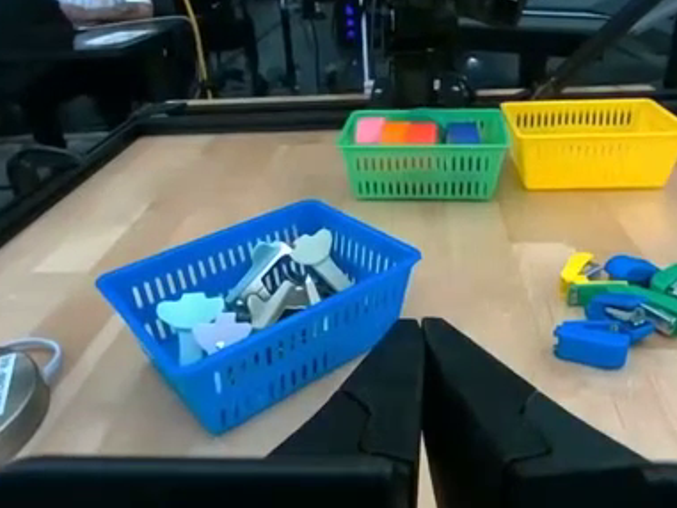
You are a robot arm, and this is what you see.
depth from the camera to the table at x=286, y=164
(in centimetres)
62.8 cm.
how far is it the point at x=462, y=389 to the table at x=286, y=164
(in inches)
About 22.4 in apart.
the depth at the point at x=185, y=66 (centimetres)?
It's 227.9 cm away.
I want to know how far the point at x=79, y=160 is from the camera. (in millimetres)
About 618 mm.
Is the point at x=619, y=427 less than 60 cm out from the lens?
Yes
